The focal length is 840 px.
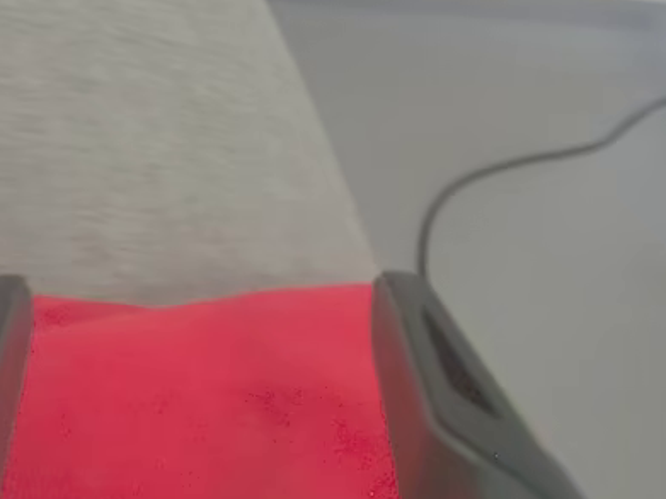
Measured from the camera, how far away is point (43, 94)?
22.5cm

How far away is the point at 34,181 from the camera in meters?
0.21

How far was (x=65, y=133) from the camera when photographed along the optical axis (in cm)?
22.3

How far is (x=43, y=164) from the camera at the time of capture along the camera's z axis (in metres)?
0.21

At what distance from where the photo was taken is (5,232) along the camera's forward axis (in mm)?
201

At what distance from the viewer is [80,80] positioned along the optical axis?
0.23 metres

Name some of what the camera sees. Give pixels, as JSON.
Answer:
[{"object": "floor", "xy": [624, 430]}]
